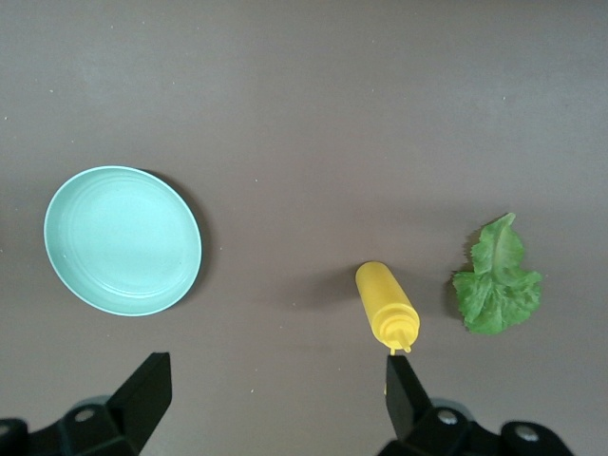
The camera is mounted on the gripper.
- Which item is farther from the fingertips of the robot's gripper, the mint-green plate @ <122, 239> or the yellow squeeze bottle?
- the mint-green plate
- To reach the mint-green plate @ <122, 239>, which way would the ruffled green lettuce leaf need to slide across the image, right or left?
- left
